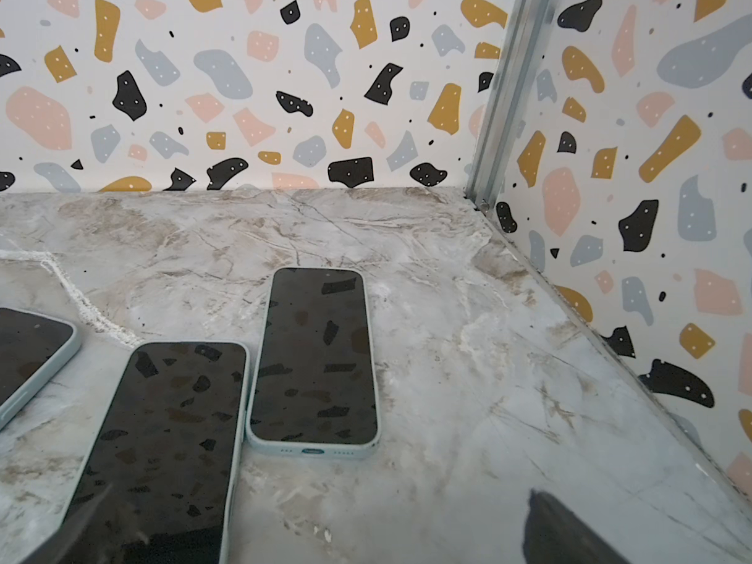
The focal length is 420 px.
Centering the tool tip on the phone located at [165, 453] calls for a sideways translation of 8 centimeters left.
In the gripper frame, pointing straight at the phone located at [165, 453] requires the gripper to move down.
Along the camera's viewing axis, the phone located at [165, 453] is 21 centimeters out.
